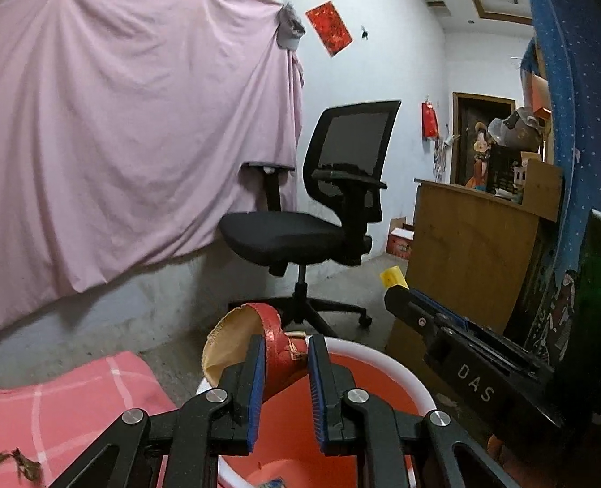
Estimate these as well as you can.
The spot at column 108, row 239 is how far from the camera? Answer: roughly 74.4 centimeters
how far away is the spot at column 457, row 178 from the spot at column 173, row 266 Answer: roughly 420.7 centimeters
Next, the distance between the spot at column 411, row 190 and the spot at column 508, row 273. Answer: roughly 212.9 centimeters
